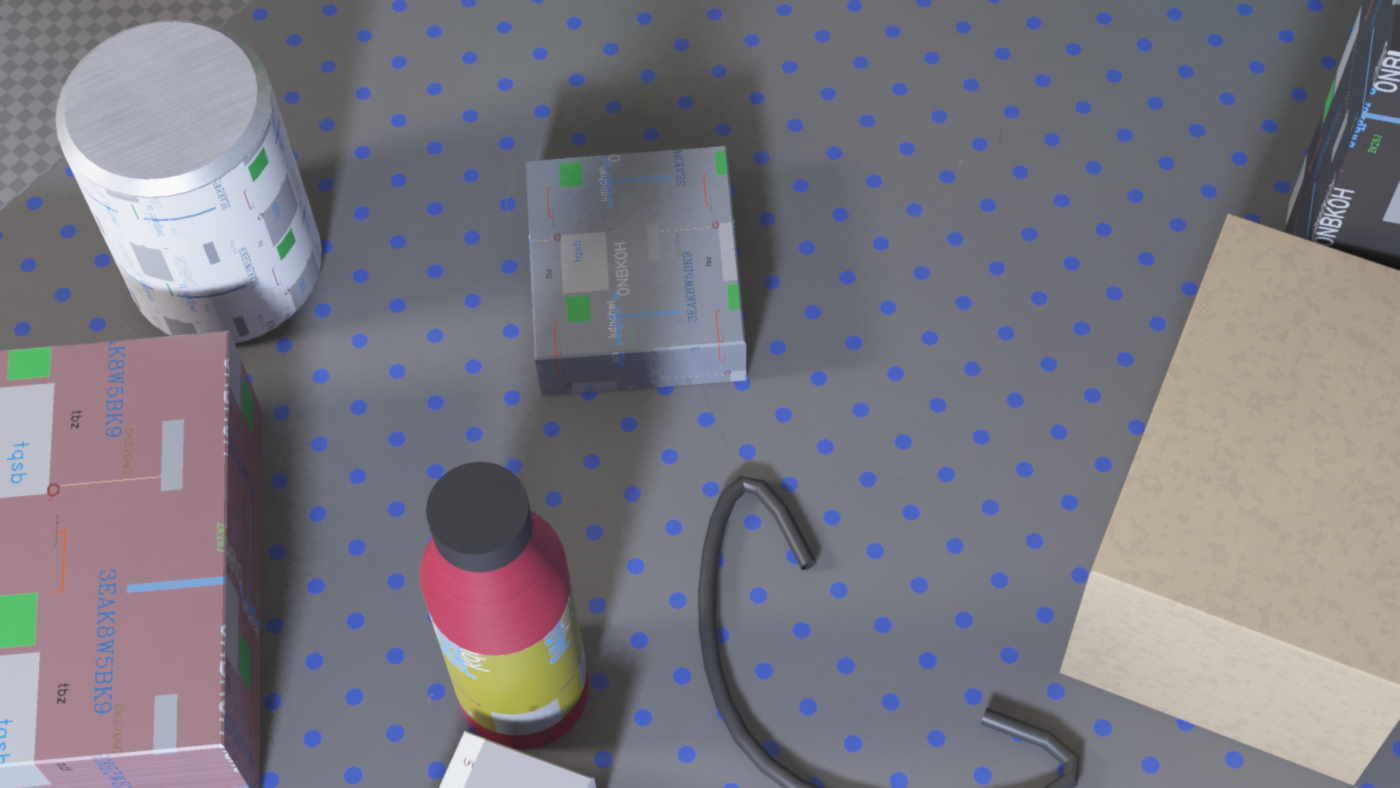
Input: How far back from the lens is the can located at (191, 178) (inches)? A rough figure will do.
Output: The distance from the camera to the can located at (191, 178) is 30 inches.
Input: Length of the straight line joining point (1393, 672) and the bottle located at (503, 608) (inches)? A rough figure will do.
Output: Between point (1393, 672) and the bottle located at (503, 608), the distance is 11 inches.
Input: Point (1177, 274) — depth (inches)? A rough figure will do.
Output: In camera coordinates, point (1177, 274) has a depth of 34 inches.
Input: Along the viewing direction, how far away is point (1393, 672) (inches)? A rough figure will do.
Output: From the viewpoint of this photo, point (1393, 672) is 28 inches away.
